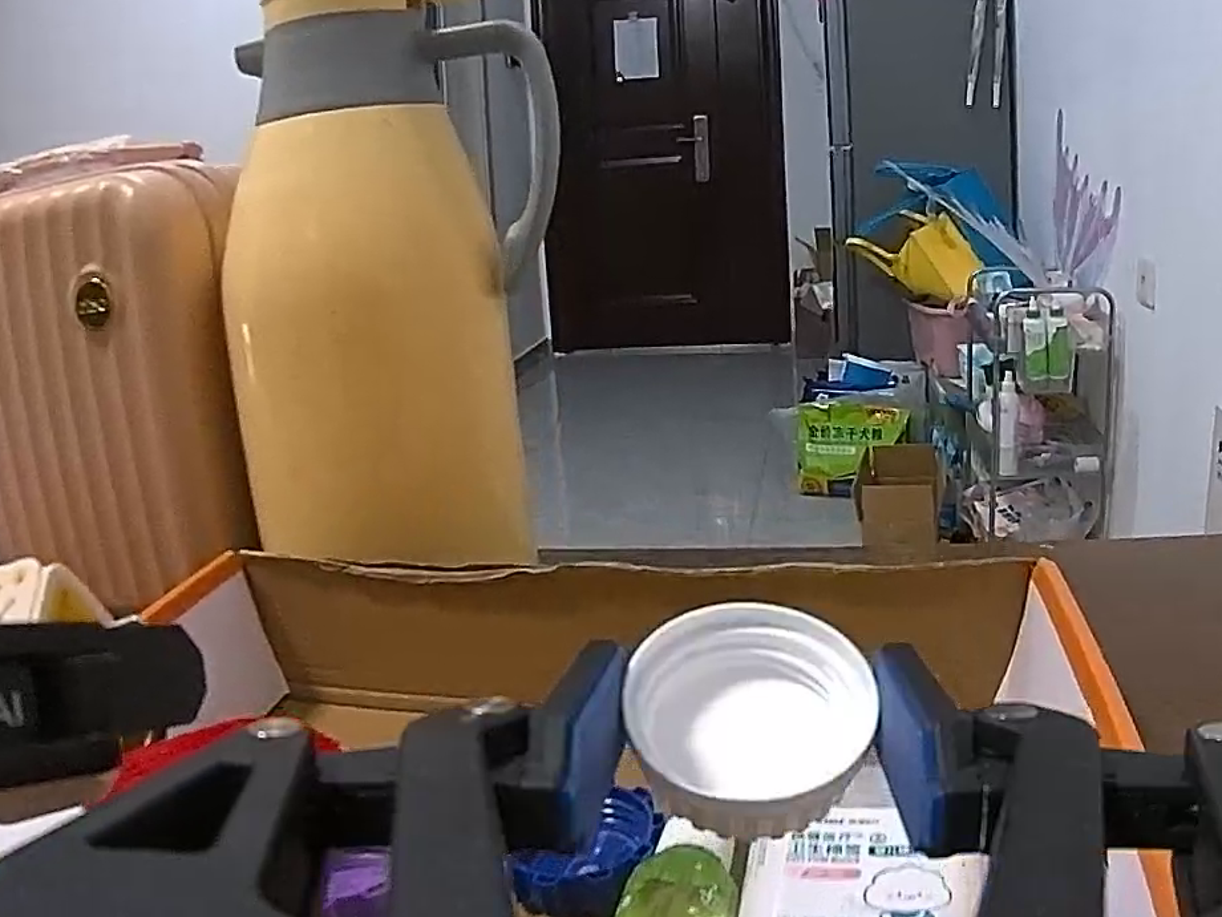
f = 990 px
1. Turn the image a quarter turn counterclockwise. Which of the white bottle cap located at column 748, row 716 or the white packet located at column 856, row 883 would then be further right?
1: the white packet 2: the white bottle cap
1
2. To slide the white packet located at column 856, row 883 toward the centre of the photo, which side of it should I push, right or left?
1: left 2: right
2
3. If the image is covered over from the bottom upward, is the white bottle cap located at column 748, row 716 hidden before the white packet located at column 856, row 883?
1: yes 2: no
2
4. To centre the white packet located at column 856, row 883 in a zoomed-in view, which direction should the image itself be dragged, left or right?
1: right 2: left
2
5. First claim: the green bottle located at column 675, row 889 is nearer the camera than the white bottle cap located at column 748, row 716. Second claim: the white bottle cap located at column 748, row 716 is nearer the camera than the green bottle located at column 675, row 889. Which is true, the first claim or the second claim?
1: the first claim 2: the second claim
2
